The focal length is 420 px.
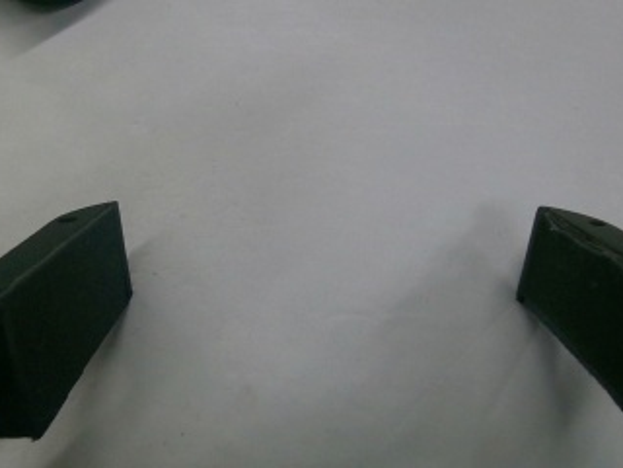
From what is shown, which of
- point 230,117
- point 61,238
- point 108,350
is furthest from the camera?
point 230,117

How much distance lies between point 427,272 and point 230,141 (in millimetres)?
61

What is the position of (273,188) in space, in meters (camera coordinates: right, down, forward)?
(-0.010, -0.012, 0.109)

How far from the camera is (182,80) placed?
0.122m

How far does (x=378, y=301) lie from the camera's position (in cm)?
9.8

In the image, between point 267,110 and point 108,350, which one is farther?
point 267,110

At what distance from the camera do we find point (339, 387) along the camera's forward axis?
90mm

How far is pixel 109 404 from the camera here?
8.5 cm

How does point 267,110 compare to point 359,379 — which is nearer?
point 359,379

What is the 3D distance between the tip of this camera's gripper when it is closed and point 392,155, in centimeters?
2.8

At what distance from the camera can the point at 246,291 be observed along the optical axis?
0.319 ft

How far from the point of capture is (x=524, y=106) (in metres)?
0.126

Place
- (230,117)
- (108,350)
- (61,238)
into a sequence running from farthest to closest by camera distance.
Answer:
(230,117), (108,350), (61,238)

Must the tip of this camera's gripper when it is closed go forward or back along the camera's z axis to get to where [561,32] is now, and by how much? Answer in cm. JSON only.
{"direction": "forward", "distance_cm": 2.8}

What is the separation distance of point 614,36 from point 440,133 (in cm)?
7.5

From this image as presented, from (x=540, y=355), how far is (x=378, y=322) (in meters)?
0.037

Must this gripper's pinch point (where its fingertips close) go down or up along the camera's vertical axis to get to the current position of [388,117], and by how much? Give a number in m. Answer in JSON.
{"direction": "up", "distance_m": 0.035}

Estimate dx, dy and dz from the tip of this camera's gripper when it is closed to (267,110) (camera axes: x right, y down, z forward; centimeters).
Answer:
(-1.9, -3.7, 0.7)

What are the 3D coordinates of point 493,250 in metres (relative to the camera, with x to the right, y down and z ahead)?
(0.045, 0.004, 0.106)

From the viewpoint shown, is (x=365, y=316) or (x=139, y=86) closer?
(x=365, y=316)

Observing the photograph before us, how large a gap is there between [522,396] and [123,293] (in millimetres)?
88

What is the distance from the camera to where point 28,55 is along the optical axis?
12.2 cm

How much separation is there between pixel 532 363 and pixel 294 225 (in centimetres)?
6.2

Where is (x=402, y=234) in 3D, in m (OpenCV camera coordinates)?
(0.022, 0.000, 0.106)

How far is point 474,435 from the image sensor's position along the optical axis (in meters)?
0.088

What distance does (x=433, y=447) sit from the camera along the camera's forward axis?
8.6 centimetres

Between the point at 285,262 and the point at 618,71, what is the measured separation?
0.122 meters
